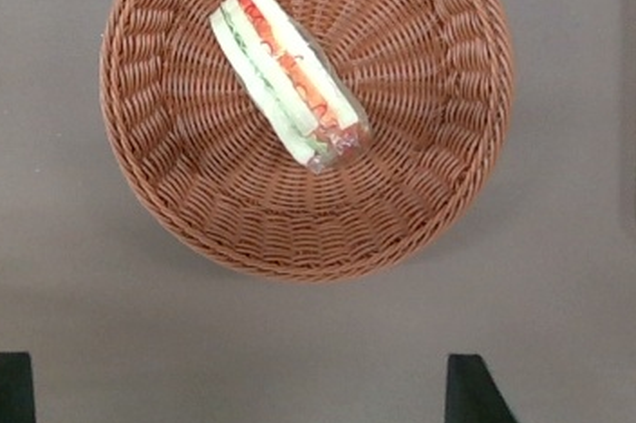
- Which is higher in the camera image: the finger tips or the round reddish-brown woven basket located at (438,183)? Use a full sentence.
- The round reddish-brown woven basket located at (438,183) is higher in the camera image.
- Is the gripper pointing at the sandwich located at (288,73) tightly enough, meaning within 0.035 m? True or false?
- false
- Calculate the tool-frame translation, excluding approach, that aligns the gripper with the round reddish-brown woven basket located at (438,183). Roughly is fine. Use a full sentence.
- It's 0.12 m to the right and 0.04 m down in the gripper's frame.
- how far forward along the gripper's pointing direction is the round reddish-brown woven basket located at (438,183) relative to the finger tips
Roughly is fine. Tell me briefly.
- Still 0.36 m.
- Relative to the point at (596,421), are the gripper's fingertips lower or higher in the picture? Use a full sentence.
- The gripper's fingertips are higher in the picture.
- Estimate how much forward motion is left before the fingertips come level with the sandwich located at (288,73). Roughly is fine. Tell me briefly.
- The sandwich located at (288,73) is 0.30 m ahead.
